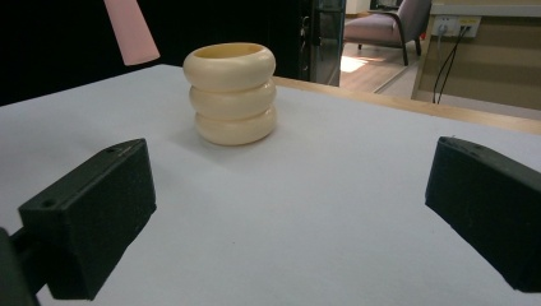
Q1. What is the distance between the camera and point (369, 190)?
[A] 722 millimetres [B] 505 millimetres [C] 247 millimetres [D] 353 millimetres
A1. C

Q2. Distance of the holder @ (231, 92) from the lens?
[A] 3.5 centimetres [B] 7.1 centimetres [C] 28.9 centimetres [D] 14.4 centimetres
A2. C

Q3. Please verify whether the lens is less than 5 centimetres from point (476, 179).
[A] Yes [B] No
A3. B

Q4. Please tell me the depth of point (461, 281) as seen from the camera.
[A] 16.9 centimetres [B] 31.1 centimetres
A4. A

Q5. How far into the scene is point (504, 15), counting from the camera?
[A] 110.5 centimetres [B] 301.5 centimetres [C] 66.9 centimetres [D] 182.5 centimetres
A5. A

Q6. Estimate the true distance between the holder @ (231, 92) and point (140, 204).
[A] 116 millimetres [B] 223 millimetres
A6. B

